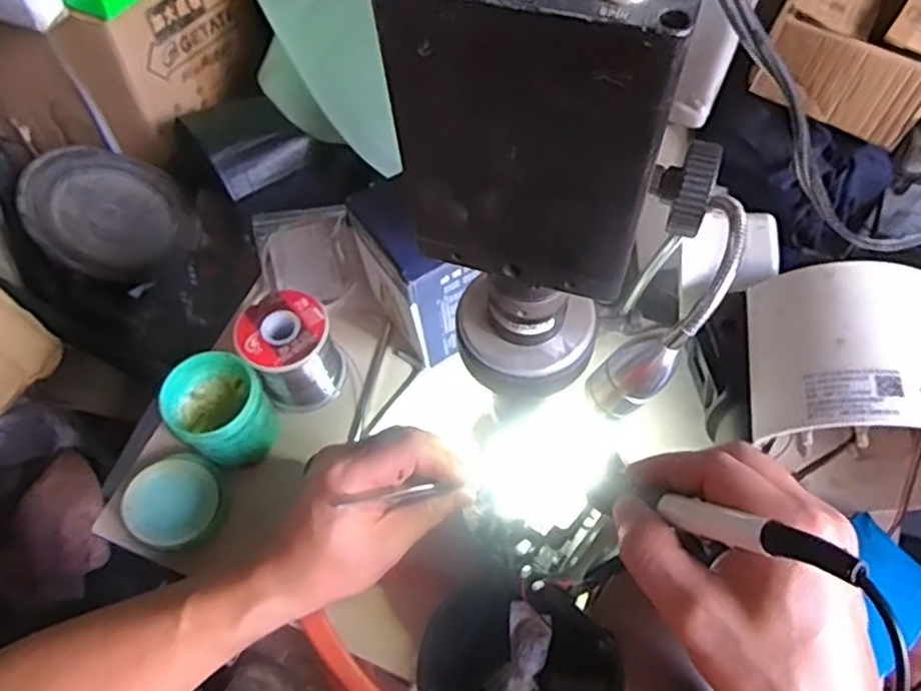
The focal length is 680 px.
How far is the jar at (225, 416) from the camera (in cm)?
45.9
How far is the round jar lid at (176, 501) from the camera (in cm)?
45.6
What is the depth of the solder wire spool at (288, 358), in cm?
48.8
